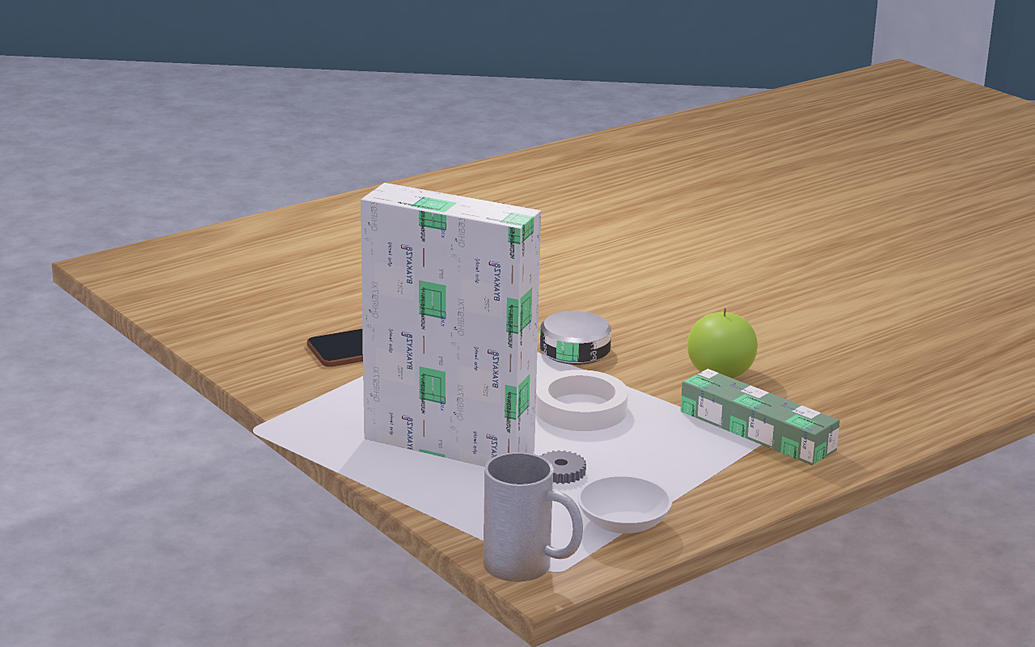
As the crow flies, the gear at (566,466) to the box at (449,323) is 0.20 meters.
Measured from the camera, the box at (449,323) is 1.97 meters away.
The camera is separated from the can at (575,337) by 2.24 meters.
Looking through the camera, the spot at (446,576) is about 1.87 meters away.
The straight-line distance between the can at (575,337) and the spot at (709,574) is 0.87 meters.
